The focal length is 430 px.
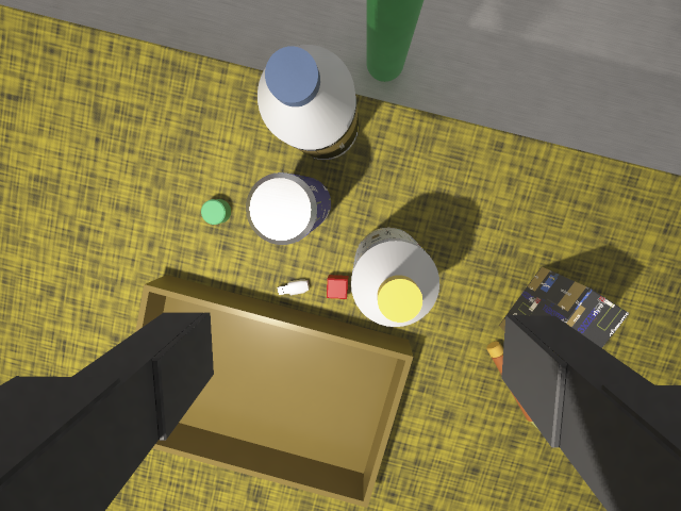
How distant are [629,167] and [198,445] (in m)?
0.522

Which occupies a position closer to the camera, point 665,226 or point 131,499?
point 665,226

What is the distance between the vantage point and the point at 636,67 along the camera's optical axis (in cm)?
99.9

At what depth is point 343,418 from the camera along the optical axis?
0.476 m

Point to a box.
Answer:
(569, 306)

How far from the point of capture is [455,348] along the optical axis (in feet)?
1.508

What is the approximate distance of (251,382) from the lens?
0.476 meters

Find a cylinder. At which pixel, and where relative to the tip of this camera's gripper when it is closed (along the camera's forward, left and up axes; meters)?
(216, 211), offset (0.286, 0.129, 0.074)

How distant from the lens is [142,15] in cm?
104.7

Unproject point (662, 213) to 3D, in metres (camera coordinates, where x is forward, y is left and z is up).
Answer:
(0.426, -0.318, 0.041)

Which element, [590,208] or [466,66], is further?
[466,66]

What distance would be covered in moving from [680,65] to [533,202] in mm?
901

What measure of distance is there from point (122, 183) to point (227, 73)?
6.23 inches

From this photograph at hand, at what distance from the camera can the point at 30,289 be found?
1.568 feet

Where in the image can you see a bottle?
(393,270)

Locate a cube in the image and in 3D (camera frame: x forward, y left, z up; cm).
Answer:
[336, 286], at (43.6, 0.4, -3.2)

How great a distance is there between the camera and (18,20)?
434 mm

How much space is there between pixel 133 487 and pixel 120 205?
12.98 inches

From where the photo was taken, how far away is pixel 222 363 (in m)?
0.475

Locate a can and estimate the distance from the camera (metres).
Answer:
[286, 207], 0.312 metres

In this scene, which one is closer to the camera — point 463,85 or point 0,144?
point 0,144

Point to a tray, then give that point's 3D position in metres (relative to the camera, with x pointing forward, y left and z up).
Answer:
[286,392], at (0.476, 0.059, -0.151)

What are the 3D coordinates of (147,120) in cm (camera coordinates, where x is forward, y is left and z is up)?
(44.2, 19.8, 13.8)
